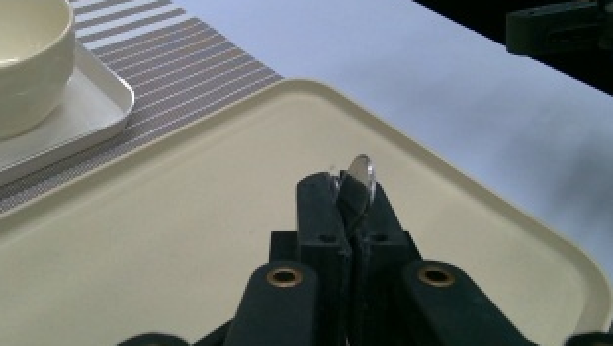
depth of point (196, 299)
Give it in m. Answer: roughly 0.216 m
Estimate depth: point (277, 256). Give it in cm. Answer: roughly 9.0 cm
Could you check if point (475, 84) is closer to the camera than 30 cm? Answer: no
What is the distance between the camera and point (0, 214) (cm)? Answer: roughly 21.4 cm
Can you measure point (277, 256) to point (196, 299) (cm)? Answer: roughly 14.4 cm
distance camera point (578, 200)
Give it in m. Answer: roughly 0.323 m
